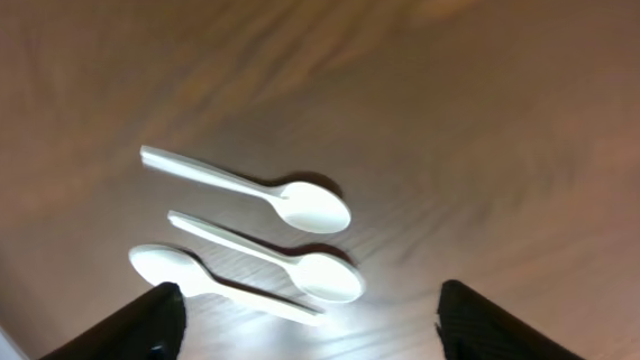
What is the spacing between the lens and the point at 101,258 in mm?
286

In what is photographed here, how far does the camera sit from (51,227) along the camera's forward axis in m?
0.275

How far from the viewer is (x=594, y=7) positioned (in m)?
0.287

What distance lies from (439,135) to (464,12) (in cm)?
9.3

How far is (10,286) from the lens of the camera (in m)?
0.283

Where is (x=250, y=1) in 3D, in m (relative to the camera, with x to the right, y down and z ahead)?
(-0.049, -0.126, 0.254)

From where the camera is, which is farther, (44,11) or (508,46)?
(508,46)

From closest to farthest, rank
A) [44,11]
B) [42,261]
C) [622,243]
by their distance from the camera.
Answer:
[44,11], [42,261], [622,243]

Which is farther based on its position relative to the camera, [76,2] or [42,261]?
[42,261]

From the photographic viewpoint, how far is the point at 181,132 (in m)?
0.270

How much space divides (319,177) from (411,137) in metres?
0.080

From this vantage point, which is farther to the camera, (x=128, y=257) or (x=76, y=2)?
(x=128, y=257)

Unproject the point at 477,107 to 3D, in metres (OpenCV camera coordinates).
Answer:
(0.126, -0.058, 0.295)

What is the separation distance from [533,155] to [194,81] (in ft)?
0.922

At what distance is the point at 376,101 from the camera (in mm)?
284

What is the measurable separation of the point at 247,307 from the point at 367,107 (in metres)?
0.197

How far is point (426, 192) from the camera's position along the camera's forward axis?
1.011ft

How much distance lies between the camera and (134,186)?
0.904ft

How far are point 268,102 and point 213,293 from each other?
167 millimetres

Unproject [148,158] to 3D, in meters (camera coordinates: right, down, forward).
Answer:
(-0.131, -0.016, 0.272)

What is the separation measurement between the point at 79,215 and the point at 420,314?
0.993ft

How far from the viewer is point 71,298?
0.956 ft

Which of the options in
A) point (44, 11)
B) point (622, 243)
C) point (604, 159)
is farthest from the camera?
point (622, 243)
